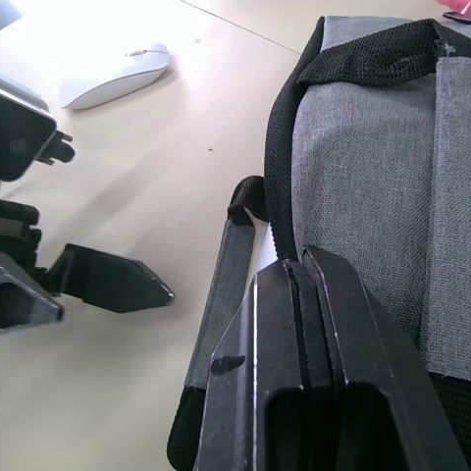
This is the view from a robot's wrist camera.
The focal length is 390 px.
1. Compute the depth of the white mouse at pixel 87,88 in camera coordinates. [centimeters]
About 35.6 cm.
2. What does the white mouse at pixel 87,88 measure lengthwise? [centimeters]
About 11.2 cm.
